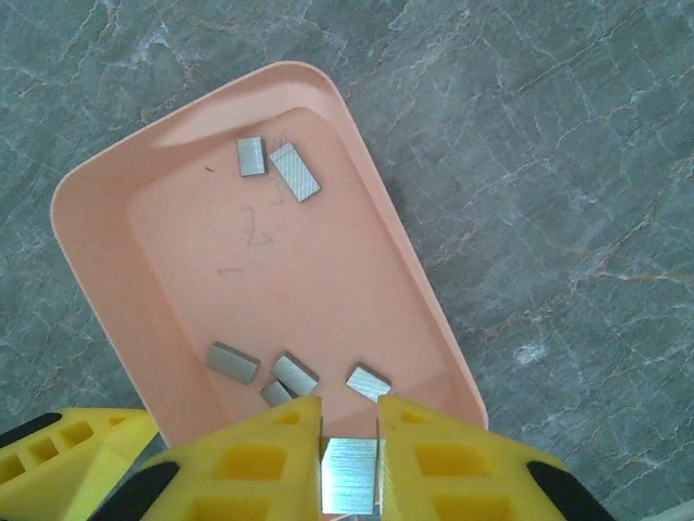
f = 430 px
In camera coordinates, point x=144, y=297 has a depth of 0.208 meters.
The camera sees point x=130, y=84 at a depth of 0.209 meters.
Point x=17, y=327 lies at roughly 0.227 meters from the camera.
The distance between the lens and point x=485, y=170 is 0.205 meters.
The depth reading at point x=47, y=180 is 0.217 meters.
